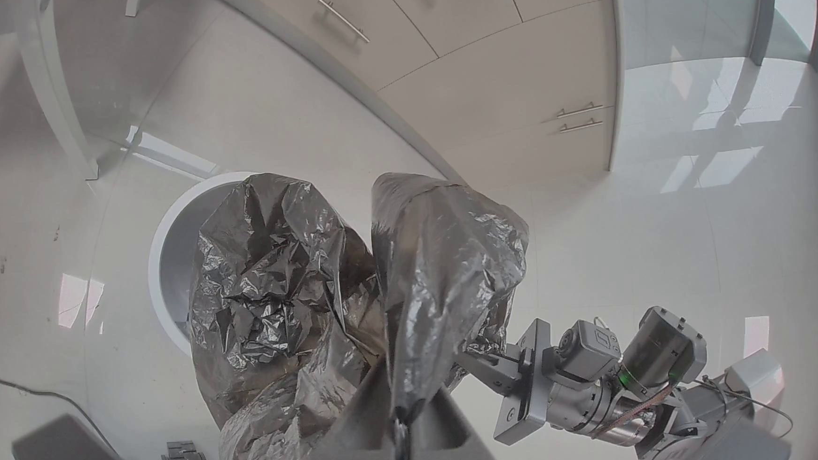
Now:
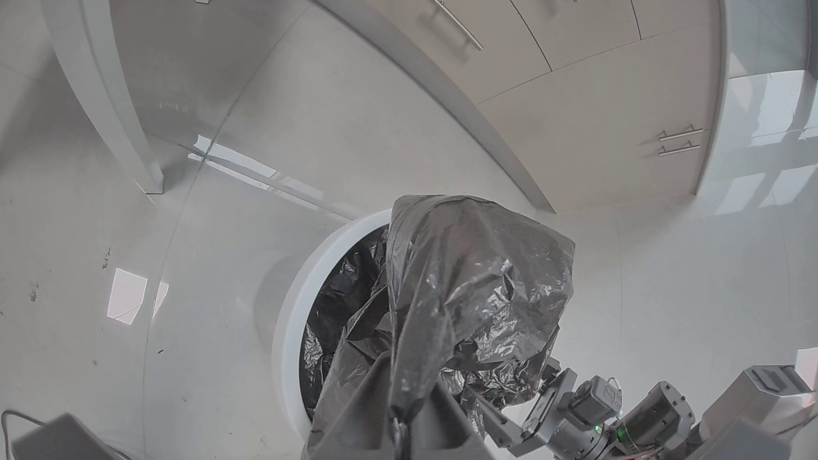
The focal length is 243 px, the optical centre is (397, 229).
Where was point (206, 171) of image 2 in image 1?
[130, 160]
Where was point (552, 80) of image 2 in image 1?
[440, 65]
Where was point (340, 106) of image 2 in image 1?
[245, 99]
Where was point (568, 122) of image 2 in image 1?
[464, 104]
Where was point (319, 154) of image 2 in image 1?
[224, 142]
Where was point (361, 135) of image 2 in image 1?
[263, 123]
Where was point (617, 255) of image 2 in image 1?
[531, 228]
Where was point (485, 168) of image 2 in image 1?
[396, 150]
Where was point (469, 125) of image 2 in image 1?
[378, 111]
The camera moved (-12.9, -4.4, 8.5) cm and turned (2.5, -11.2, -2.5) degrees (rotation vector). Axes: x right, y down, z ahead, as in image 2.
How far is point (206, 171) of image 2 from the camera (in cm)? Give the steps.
Match in image 1: (130, 160)
Lens distortion: too large to triangulate
Depth ≈ 28.6 cm
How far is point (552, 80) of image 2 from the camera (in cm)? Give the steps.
Match in image 1: (440, 65)
Lens distortion: too large to triangulate
Depth ≈ 46.4 cm
